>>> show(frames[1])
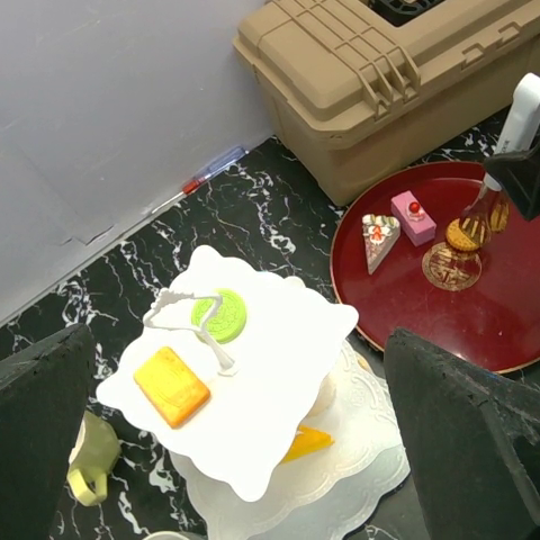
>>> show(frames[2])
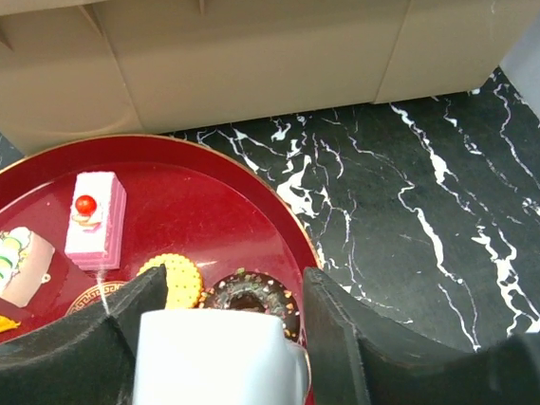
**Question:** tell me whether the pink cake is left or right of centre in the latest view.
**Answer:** left

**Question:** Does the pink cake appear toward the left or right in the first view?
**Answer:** right

